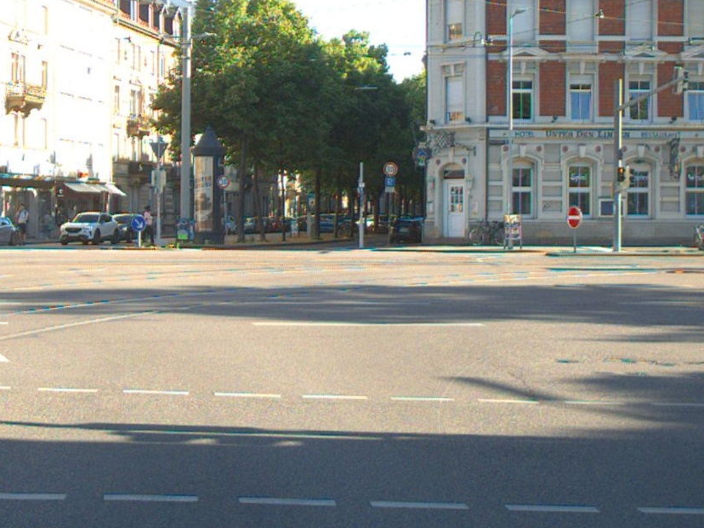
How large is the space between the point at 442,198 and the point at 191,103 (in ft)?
48.7

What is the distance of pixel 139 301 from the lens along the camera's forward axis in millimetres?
19561

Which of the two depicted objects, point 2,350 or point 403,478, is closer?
point 403,478

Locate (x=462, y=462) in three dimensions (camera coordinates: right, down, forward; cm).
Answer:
(64, 112, 835)

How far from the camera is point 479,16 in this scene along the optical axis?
192 feet

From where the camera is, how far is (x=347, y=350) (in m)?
14.0

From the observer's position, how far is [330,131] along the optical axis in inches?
2988

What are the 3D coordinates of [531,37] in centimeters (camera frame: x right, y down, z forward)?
(754, -912, 5890)

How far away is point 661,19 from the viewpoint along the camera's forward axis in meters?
59.6

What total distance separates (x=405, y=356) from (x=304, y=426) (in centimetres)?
437

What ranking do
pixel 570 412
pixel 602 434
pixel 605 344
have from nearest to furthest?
pixel 602 434, pixel 570 412, pixel 605 344

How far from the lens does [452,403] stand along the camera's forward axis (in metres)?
10.8

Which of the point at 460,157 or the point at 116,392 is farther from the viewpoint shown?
the point at 460,157

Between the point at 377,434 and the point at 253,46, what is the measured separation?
60.0 m

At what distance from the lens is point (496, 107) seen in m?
58.8

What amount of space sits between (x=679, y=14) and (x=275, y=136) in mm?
19924

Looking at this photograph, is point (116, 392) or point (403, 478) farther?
point (116, 392)

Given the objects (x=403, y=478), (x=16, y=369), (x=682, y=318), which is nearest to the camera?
(x=403, y=478)

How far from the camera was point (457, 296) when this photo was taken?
72.1ft

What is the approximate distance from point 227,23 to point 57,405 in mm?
59076

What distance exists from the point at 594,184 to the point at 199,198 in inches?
718

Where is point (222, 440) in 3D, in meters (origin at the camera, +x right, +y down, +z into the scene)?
(-0.82, 1.06, 8.68)

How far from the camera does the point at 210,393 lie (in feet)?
35.5
